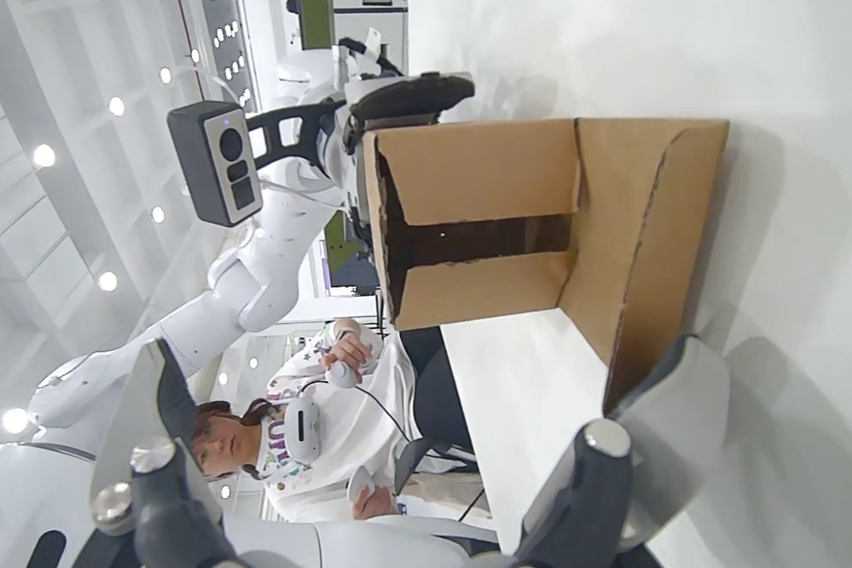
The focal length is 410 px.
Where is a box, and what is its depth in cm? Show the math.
Location: (587, 217)
Endpoints: (376, 262), (693, 265)
Span in pixels = √((693 − 376)² + (265 − 262)²) = 317 px
Actual span ≈ 10.8 cm
Distance = focal length × actual span / span in pixels = 410 × 10.8 / 317 = 14.0 cm
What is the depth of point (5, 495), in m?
0.346
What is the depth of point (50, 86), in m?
3.884
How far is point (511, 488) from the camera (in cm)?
29.3
